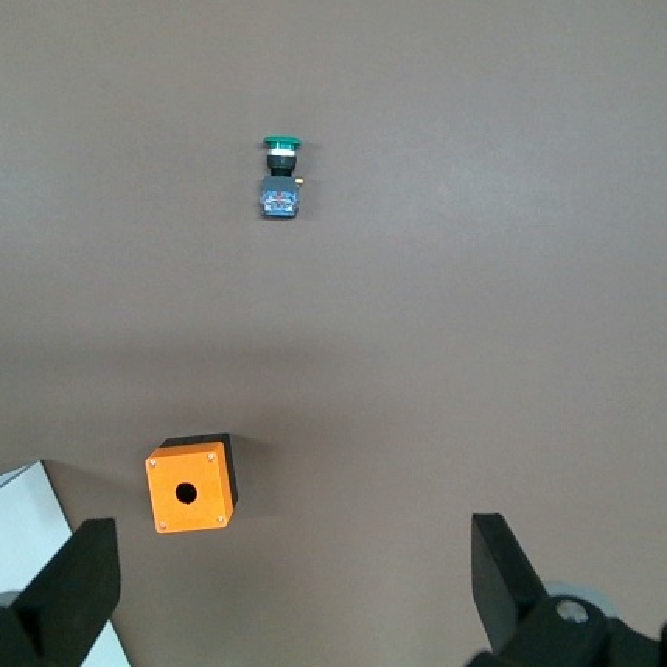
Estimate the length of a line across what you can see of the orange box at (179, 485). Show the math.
True span ≈ 8.4 cm
Endpoints: (149, 489), (234, 479)
Apparent span = √((234 - 149)² + (489 - 479)²) = 86 px
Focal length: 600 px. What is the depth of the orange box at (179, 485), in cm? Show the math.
Depth = focal length × true span / apparent span = 600 × 8.4 / 86 = 58.6 cm
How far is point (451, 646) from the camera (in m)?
0.672
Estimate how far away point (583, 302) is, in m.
0.628
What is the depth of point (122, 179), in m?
0.630
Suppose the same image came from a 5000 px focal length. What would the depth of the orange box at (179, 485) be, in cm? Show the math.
Depth = focal length × true span / apparent span = 5000 × 8.4 / 86 = 488.4 cm
